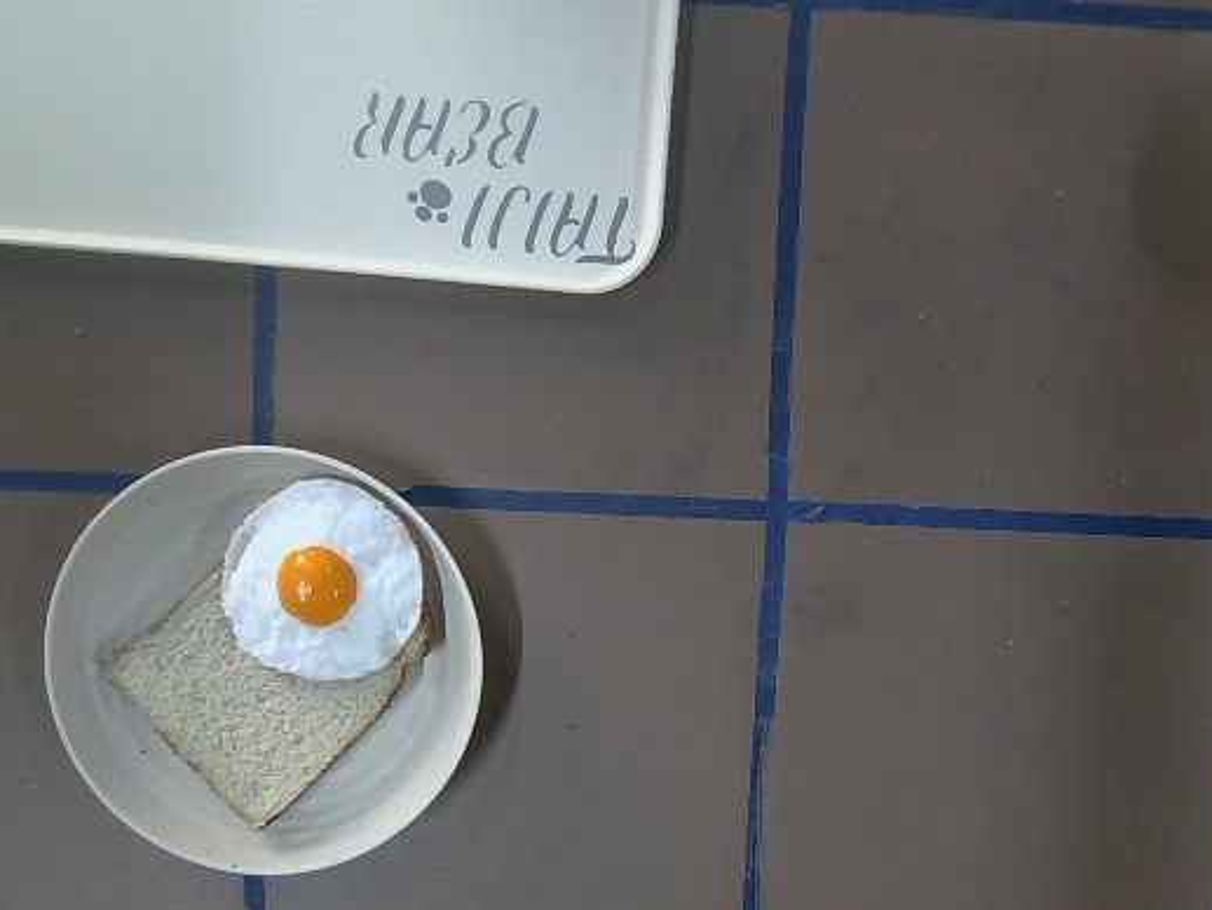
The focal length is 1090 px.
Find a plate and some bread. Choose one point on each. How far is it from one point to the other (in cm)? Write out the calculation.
Plate: pixel (158, 538), depth ≈ 50.6 cm
Bread: pixel (261, 732), depth ≈ 50.9 cm
Offset across the image ≈ 10.2 cm
Depth offset = 50.9 - 50.6 = 0.3 cm
Total distance = √(offset across the image² + depth offset²) = √(10.2² + 0.3²) = 10.2 cm
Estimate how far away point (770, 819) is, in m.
0.536
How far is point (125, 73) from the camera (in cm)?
50.0
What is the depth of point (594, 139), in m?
0.506
